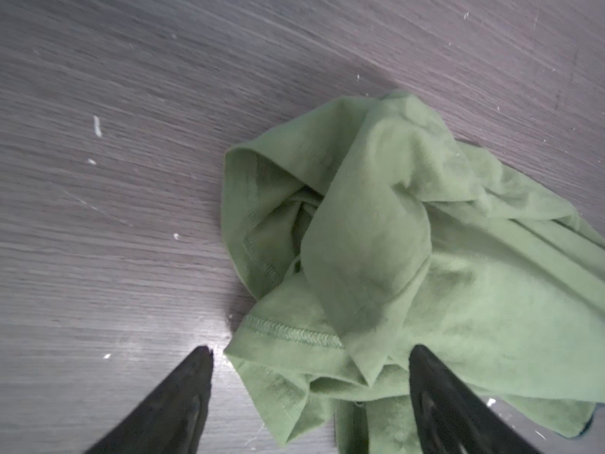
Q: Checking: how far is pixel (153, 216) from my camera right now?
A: 5.7 in
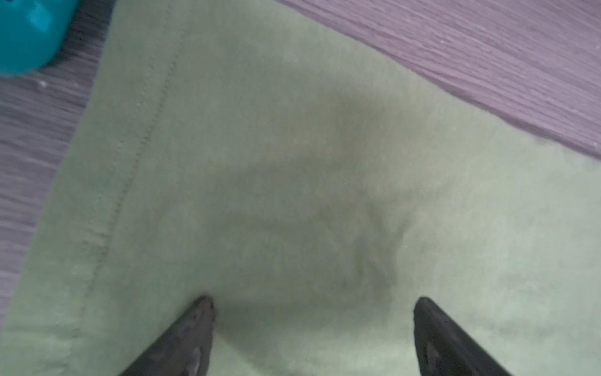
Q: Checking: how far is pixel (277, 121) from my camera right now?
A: 4.1 in
